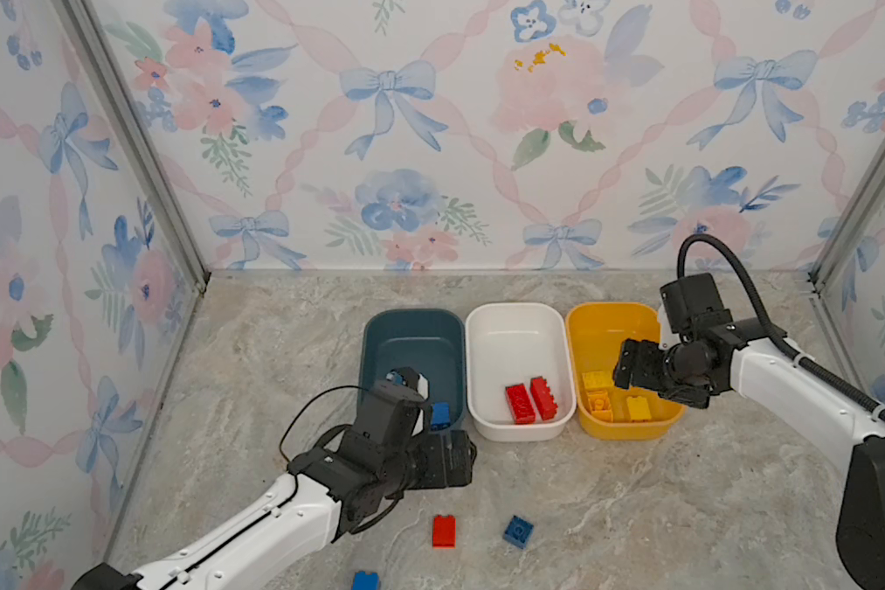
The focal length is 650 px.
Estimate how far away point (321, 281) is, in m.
1.221
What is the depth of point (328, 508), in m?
0.580
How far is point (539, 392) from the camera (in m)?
1.030
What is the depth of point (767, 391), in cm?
63.4
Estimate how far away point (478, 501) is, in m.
0.949
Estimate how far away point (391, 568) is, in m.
0.883
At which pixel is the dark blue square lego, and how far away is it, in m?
(518, 530), 0.899 m
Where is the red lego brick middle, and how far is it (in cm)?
(548, 406), 102.4 cm
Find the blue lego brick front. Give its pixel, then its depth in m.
(364, 586), 0.853 m
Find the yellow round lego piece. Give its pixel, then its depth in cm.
(598, 400), 100.6 cm
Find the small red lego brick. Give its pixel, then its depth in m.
(445, 527), 0.915 m
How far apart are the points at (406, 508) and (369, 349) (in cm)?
26.2
